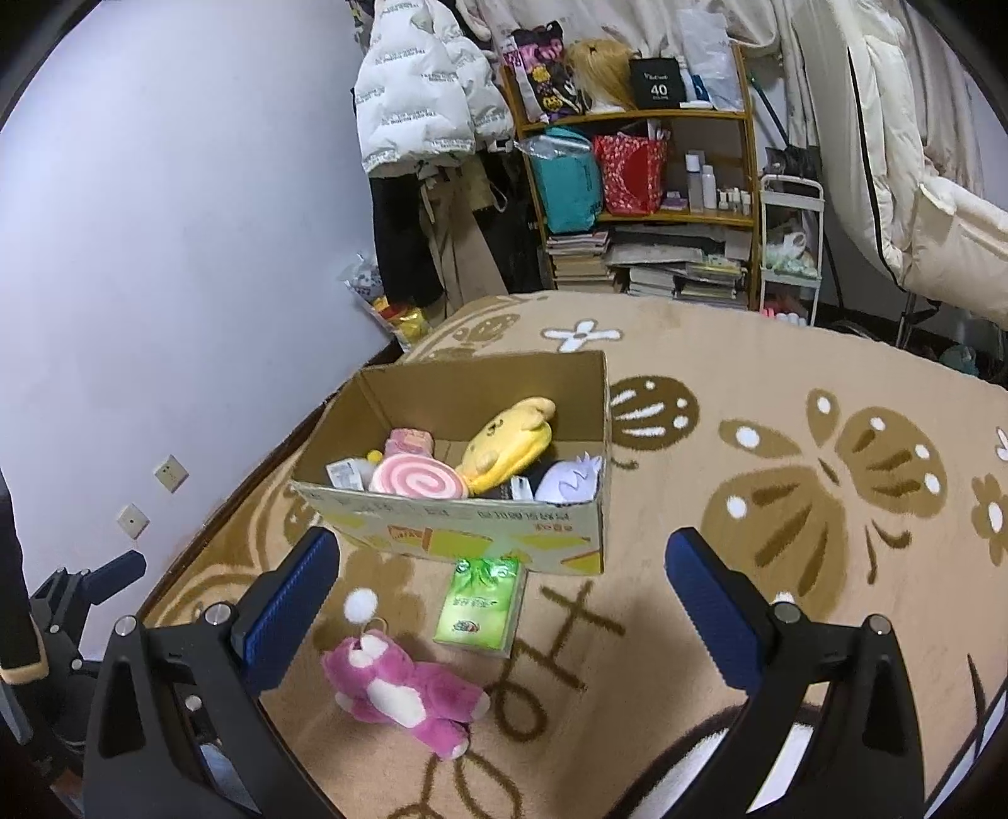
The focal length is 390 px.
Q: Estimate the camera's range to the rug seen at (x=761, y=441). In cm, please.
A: 32.3 cm
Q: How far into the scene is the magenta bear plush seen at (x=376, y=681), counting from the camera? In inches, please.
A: 8.1 in
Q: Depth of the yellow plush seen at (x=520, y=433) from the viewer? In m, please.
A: 0.315 m
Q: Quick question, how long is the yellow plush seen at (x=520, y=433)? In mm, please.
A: 103 mm
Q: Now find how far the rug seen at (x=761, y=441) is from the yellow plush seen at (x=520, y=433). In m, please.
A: 0.242 m
